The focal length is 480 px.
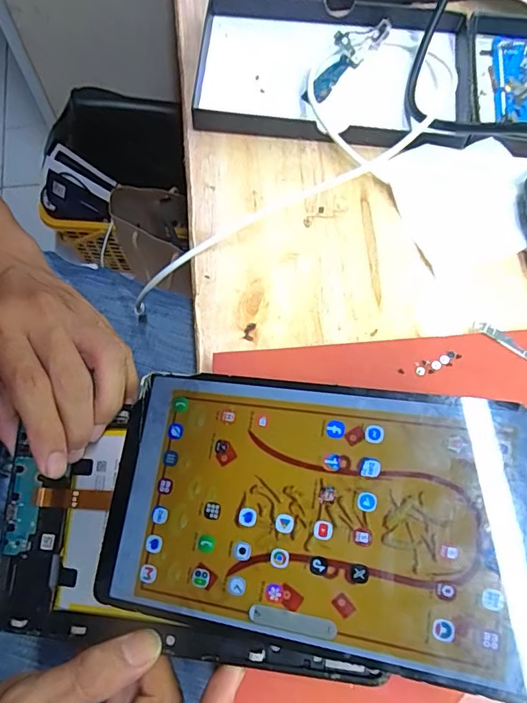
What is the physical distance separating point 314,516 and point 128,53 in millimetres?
941

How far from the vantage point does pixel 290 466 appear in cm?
22.4

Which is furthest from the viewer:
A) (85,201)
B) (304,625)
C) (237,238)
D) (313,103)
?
(85,201)

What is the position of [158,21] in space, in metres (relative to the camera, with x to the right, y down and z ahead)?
(-0.178, -0.546, 0.861)

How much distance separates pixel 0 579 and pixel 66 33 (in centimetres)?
94.5

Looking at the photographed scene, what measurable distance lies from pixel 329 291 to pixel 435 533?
14.9cm

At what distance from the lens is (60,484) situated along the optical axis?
0.858 feet

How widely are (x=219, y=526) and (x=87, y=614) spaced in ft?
0.292

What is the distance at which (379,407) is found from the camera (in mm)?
225

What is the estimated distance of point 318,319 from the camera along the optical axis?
28.6 cm

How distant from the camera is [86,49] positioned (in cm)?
89.3

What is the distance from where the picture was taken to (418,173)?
31.4cm

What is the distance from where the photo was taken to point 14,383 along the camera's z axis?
222 millimetres

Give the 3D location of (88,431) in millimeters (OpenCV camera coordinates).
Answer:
(-92, 43, 244)

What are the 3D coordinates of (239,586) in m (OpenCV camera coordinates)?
(-0.011, 0.109, 0.210)

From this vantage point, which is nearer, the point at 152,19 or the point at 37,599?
the point at 37,599

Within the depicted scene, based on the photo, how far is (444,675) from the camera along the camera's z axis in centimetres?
18.2

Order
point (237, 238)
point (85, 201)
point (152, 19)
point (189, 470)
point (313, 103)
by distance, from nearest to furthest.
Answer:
point (189, 470), point (237, 238), point (313, 103), point (152, 19), point (85, 201)

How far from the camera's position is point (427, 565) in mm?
198

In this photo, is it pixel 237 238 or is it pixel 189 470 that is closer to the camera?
pixel 189 470

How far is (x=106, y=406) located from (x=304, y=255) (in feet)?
0.487

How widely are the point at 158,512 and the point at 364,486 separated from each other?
10.1 centimetres

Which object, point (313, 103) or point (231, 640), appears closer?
point (231, 640)
